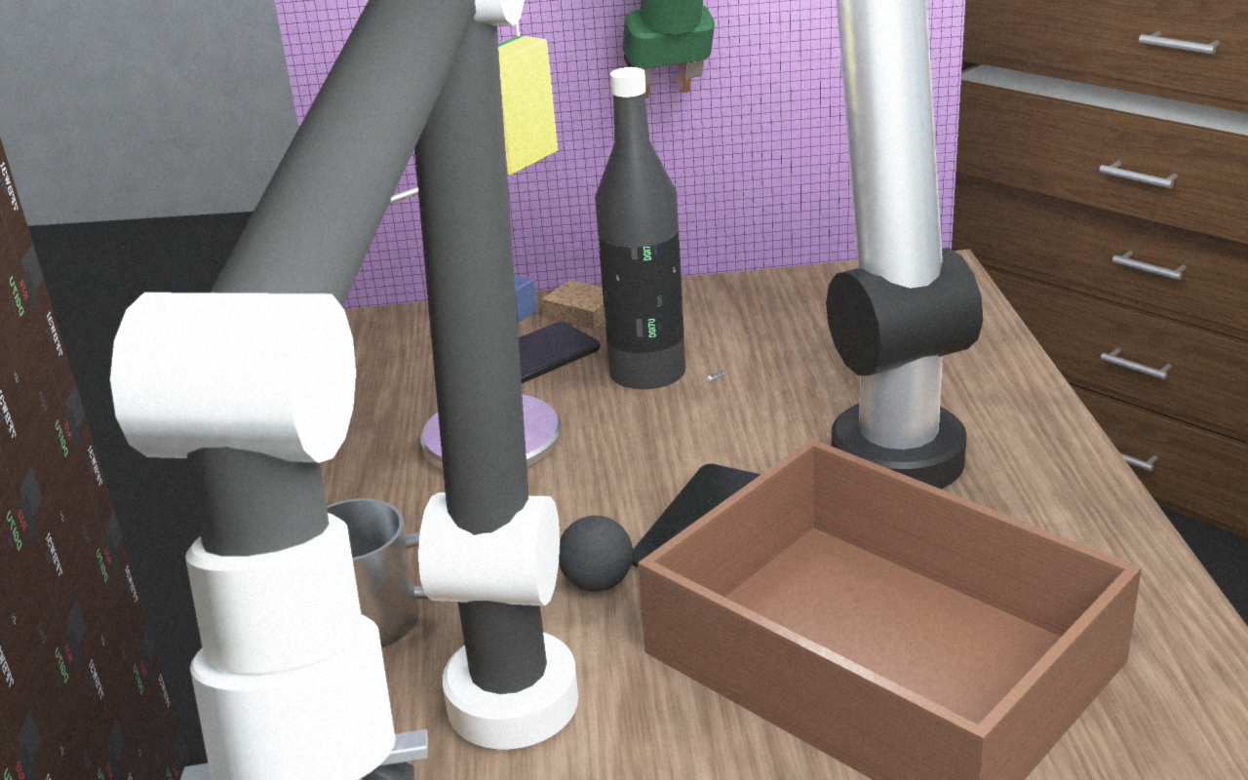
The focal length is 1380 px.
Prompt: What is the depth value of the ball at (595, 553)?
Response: 103.5cm

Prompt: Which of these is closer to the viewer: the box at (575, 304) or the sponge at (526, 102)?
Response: The sponge

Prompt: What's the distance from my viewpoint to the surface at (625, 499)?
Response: 117.6cm

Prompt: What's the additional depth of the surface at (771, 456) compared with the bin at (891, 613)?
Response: 19.9cm

